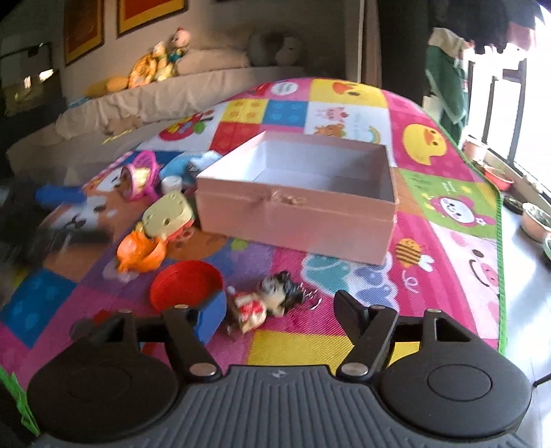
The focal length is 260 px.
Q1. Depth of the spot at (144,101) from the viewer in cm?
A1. Approx. 133.4 centimeters.

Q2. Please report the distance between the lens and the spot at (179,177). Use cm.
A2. Approx. 31.1 centimeters.

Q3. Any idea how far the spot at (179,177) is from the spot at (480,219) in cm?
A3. Approx. 49.2 centimeters.

